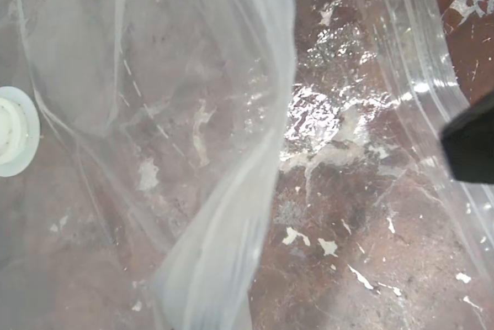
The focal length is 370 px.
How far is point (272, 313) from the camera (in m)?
0.23
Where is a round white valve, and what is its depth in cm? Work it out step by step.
Location: (5, 120)
Edge pixels: (6, 86), (6, 176)
Size in pixels = 176 - 86 = 90 px
Physical size ≈ 5.7 cm
Distance from the camera = focal length * physical size / size in pixels = 370 * 5.7 / 90 = 23.4 cm
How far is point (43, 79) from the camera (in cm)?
25.4
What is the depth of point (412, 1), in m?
0.25
